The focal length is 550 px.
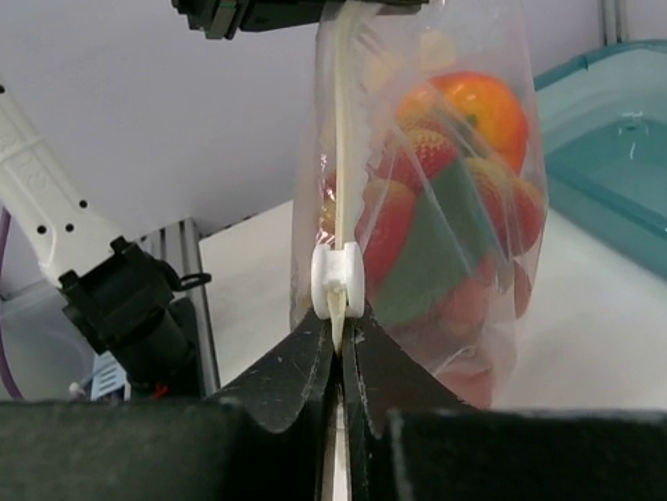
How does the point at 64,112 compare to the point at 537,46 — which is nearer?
the point at 64,112

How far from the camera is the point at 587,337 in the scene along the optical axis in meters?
0.418

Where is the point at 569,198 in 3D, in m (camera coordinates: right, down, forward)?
(0.211, -0.047, 0.476)

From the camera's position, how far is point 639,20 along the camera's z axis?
773 millimetres

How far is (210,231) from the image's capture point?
827 mm

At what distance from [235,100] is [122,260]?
35.6 centimetres

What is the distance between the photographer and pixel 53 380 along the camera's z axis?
60.0 cm

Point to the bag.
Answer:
(466, 223)

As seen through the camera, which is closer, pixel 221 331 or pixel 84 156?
pixel 221 331

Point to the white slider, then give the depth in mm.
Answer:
(336, 280), 126 mm

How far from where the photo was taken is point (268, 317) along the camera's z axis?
0.567 m

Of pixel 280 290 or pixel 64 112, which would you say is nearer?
pixel 280 290

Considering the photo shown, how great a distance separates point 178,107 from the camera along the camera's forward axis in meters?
0.726

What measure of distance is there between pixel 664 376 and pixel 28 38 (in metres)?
0.731

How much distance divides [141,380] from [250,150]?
1.241ft

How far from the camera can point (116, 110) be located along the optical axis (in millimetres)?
706

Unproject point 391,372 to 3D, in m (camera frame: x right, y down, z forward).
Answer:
(0.010, 0.020, 0.091)

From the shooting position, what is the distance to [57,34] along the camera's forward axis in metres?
0.645

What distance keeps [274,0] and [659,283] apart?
1.270 ft
